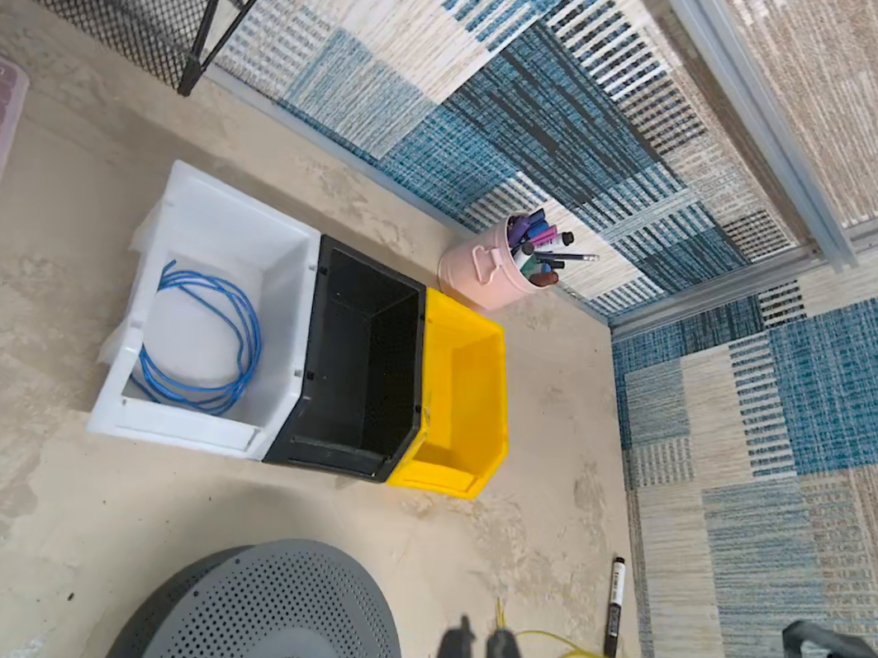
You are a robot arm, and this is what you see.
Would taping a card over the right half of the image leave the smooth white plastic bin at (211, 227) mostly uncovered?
yes
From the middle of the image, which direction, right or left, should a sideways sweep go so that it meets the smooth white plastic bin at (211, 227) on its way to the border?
left
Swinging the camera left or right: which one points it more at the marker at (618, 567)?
right
